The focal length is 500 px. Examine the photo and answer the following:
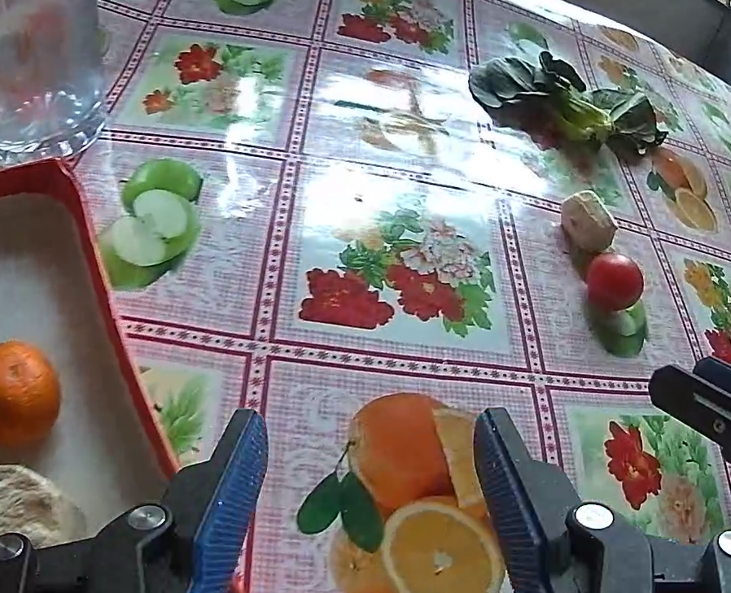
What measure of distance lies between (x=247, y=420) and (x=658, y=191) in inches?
14.53

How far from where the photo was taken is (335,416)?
0.620 feet

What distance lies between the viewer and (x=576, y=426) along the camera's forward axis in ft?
0.682

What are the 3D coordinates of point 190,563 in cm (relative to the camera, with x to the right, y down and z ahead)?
(-2.8, 4.3, 6.9)

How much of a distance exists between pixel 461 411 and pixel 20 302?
194mm

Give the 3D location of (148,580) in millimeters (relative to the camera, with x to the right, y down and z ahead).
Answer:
(-33, 44, 63)

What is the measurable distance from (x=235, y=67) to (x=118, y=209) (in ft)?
0.469

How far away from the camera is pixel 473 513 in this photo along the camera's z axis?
175mm

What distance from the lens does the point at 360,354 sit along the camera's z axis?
208 mm

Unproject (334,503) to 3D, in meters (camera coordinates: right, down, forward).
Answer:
(-0.011, 0.074, 0.168)

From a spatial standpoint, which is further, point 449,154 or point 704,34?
point 704,34

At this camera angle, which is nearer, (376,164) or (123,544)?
(123,544)

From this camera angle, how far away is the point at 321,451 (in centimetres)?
17.9

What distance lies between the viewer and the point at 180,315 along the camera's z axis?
0.652 ft

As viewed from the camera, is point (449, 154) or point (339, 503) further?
point (449, 154)

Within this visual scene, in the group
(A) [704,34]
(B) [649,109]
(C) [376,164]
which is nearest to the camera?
(C) [376,164]

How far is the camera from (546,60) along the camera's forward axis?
1.173 ft

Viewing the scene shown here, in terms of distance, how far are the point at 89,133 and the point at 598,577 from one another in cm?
29.8

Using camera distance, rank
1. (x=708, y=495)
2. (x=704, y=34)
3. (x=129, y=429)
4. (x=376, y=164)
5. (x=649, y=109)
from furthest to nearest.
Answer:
(x=704, y=34), (x=649, y=109), (x=376, y=164), (x=708, y=495), (x=129, y=429)

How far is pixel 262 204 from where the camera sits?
0.807 feet

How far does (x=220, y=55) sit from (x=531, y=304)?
0.854 ft

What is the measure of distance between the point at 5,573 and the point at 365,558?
0.126 metres

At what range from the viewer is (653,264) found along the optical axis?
292mm
